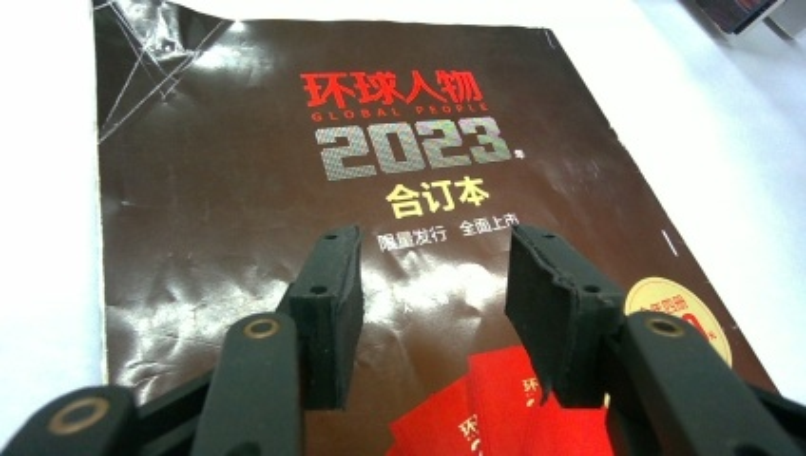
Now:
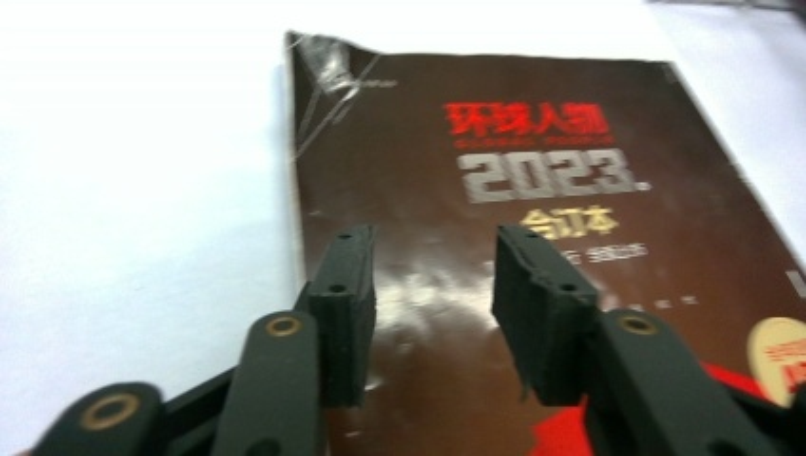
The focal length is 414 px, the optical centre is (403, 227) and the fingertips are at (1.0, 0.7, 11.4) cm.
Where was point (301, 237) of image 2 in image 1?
[102, 232]
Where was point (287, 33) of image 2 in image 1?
out of view
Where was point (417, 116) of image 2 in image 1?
[265, 88]
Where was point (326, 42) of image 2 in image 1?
[148, 4]
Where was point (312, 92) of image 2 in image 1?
[135, 61]
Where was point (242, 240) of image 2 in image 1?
[25, 241]
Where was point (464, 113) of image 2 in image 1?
[322, 83]
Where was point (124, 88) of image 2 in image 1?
out of view
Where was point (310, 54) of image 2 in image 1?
[130, 17]
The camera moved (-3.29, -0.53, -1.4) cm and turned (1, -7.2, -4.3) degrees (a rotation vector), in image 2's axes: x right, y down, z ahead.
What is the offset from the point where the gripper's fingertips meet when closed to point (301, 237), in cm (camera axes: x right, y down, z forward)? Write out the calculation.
In image 1: (102, 232)
Lens distortion: small
Corrected for the turn = (102, 232) rotated by (-1, 7.2, 4.3) degrees = (175, 220)
Parallax in x = 175 - 301 = -126 px
Pixels from centre = 175 - 403 = -228 px
Depth = (focal length * move right - pixels from centre * move ahead) / parallax = (414 * (-3.29) - (-228) * (-1.4)) / (-126) = (-1362.06 - 319.2) / (-126) = -1681.26 / (-126) = 13.3 cm
Right of the camera = (x - centre x) * depth / focal length = (301 - 403) * 13.3 / 414 = -3.3 cm
Down from the camera = (y - centre y) * depth / focal length = (237 - 227) * 13.3 / 414 = 0.3 cm
From the fingertips = (right, down, depth) - fingertips = (-3.3, 0.3, 13.3) - (1.0, 0.7, 11.4) = (-4.3, -0.4, 1.9) cm
Between the fingers? no
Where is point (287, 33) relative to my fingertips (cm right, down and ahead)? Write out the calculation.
In image 1: out of view, so can't triangulate
Depth ~ 16.2 cm
Right of the camera = (x - centre x) * depth / focal length = (287 - 403) * 16.2 / 414 = -4.5 cm
Down from the camera = (y - centre y) * depth / focal length = (33 - 227) * 16.2 / 414 = -7.6 cm
From the fingertips = (right, down, depth) - fingertips = (-4.5, -7.6, 16.2) - (1.0, 0.7, 11.4) = (-5.5, -8.3, 4.8) cm
Between the fingers? no
